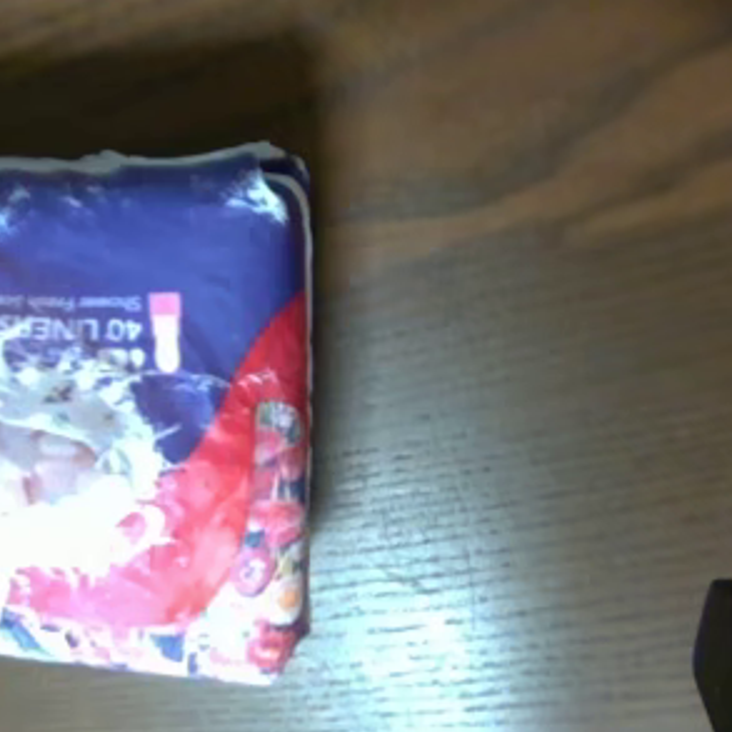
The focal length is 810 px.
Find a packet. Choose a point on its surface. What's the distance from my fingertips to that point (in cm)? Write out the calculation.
Where the fingertips would meet: at (260, 671), depth ≈ 9.5 cm
Packet: at (46, 311), depth ≈ 17.3 cm
Forward = object depth - fingertip depth = 17.3 - 9.5 = 7.8 cm
Right of the fingertips ≈ -4.6 cm
Down from the fingertips ≈ -4.8 cm
Distance = √(forward² + right² + down²) = √(7.8² + (-4.6)² + (-4.8)²) = 10.2 cm
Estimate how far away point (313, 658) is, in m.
0.251
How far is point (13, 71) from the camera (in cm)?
21.8
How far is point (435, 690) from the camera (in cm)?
24.5
